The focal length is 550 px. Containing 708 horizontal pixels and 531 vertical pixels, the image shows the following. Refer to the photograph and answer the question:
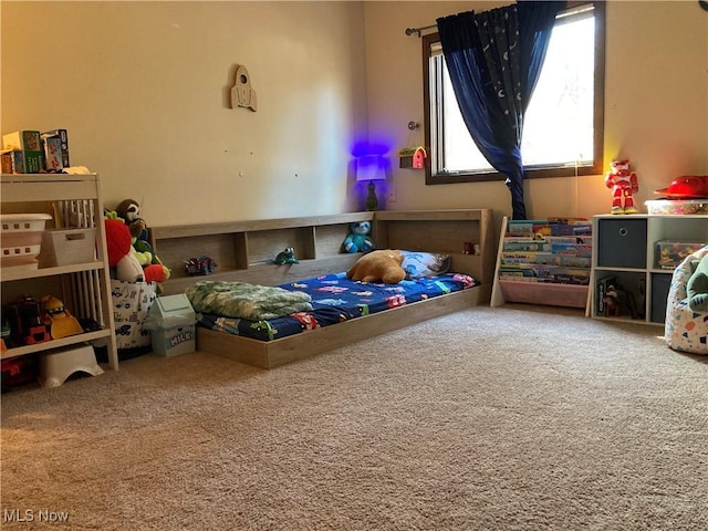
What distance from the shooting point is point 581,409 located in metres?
2.02

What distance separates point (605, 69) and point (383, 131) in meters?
1.88

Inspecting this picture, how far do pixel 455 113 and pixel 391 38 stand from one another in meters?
0.91

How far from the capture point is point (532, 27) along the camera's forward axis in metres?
3.78

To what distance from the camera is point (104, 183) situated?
3.26 metres

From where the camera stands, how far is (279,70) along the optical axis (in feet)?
13.7

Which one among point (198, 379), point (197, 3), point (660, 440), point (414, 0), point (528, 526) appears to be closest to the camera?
point (528, 526)

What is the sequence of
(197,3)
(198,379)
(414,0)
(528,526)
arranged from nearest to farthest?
1. (528,526)
2. (198,379)
3. (197,3)
4. (414,0)

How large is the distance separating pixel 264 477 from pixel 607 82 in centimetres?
334

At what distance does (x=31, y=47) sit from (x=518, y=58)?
3055mm

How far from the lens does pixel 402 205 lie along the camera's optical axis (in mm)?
4820

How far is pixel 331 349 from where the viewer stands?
2910mm

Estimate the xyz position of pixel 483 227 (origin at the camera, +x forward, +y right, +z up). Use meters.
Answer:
(4.07, 0.97, 0.28)

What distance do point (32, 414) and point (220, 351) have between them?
3.05 ft

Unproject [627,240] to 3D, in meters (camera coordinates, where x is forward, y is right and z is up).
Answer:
(3.31, 1.66, 0.15)

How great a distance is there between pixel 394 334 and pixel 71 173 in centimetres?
189

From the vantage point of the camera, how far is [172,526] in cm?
140

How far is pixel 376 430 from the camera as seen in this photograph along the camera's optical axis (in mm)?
1907

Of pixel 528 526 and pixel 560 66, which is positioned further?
pixel 560 66

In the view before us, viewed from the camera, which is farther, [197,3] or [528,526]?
[197,3]

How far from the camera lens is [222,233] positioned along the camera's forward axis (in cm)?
385

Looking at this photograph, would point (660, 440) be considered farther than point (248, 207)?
No

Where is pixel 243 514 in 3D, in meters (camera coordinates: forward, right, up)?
(1.43, -0.29, -0.65)
